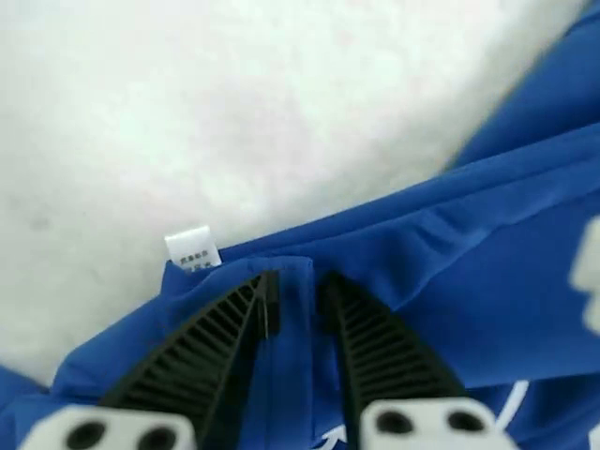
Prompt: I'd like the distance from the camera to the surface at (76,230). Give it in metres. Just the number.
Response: 0.139

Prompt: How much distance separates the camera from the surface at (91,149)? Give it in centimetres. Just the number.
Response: 13.0

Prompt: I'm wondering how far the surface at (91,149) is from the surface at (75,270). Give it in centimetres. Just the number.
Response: 4.3

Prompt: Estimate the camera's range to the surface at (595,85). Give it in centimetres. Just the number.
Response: 11.0

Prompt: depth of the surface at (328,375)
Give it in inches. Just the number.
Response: 5.2

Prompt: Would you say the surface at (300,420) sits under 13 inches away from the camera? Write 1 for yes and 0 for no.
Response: 1

